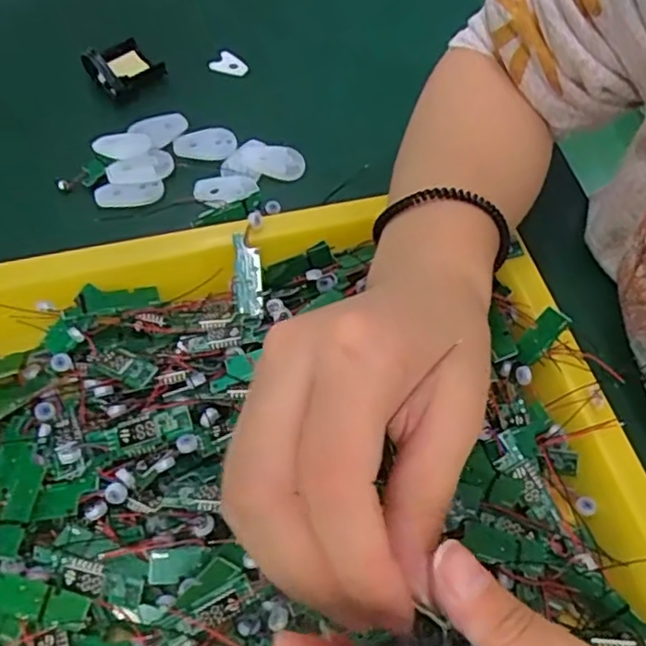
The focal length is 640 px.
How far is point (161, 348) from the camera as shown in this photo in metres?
0.291

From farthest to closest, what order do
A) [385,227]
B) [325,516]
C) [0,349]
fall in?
[0,349] > [385,227] > [325,516]

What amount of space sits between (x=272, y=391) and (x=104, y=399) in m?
0.152

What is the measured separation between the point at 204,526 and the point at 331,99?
0.466m

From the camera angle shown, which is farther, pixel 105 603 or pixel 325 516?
pixel 105 603

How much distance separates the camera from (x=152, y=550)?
0.246 meters

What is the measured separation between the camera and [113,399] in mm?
288

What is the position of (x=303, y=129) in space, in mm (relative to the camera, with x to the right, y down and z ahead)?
(-18, -185, 612)

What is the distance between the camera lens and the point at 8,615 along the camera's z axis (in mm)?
239

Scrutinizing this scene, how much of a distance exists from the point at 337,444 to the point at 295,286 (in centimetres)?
16.9

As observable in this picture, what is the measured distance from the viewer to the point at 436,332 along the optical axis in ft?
0.590

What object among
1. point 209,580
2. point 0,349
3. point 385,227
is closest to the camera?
point 209,580

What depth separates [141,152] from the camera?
36.3 centimetres

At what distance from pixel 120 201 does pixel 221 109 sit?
249mm

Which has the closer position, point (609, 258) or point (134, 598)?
point (134, 598)

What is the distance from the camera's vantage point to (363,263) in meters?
0.309

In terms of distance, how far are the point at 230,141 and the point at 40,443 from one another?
0.660 feet

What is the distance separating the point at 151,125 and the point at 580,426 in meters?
0.288

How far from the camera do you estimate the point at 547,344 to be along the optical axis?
0.915 feet

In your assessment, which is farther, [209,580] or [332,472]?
[209,580]

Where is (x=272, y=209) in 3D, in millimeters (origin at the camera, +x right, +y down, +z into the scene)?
(-28, -63, 358)

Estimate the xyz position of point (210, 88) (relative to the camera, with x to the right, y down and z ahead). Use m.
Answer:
(-0.097, -0.203, 0.558)

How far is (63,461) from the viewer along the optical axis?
0.853 ft
